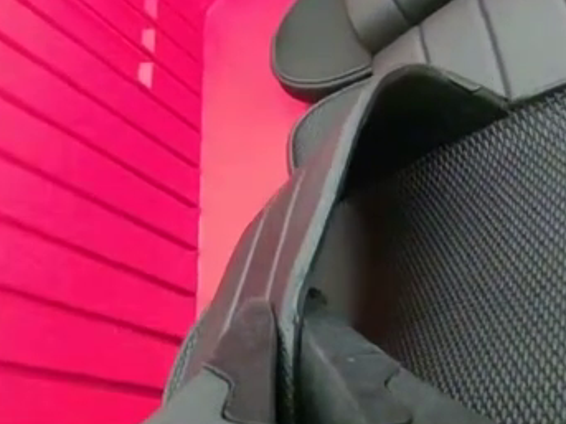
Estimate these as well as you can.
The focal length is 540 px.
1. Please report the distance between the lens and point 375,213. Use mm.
162 millimetres.
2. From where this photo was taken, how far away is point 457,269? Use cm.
15 centimetres.
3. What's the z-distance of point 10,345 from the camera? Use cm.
22 centimetres.
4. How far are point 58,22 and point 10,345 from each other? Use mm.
187 millimetres.
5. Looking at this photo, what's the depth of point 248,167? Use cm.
36 centimetres.
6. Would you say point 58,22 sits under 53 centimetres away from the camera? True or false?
True.
